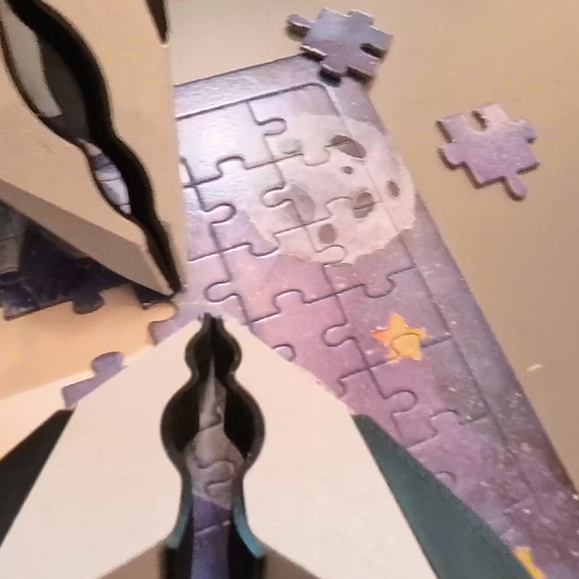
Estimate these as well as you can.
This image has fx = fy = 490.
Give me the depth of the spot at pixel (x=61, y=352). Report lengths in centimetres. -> 14.1
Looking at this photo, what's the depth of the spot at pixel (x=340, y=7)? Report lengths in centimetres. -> 22.2
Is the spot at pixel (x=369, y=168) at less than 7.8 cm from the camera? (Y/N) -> N
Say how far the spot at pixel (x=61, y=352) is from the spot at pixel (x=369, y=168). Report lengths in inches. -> 5.0
